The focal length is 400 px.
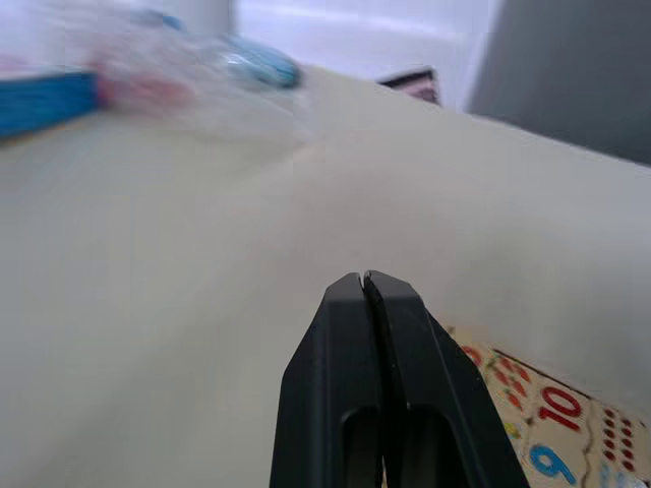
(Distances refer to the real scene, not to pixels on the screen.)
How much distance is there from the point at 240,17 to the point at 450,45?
1.580ft

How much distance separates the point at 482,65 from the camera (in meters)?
0.843

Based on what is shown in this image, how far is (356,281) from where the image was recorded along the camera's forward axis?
0.289 feet

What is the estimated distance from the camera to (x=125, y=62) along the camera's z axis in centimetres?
44.6

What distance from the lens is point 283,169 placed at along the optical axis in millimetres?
394

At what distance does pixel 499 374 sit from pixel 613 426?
0.062 m

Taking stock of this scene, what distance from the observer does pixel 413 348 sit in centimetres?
6.5

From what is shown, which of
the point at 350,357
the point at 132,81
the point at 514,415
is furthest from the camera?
the point at 132,81

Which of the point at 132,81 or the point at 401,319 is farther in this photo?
the point at 132,81

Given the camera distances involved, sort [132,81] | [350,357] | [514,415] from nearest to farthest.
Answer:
1. [350,357]
2. [514,415]
3. [132,81]

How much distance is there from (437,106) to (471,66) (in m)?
0.293

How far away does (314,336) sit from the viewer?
69 millimetres

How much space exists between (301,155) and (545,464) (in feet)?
1.087

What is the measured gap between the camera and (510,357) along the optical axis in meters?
0.244

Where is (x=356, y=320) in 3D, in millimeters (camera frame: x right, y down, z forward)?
(5, 14, 70)

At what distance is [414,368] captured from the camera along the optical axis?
0.062 metres

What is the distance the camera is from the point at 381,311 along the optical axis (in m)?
0.074

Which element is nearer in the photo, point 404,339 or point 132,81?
point 404,339

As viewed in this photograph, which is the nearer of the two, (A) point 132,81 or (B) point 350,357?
(B) point 350,357

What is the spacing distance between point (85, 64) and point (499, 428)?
0.524 metres

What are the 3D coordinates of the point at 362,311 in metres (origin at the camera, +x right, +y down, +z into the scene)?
(0.007, 0.012, 0.073)

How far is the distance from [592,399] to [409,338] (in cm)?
22.5

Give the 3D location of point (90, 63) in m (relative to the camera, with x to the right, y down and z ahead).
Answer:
(-0.259, -0.198, 0.436)
